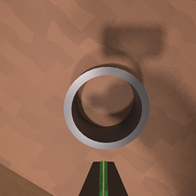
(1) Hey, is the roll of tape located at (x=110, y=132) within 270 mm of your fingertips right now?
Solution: Yes
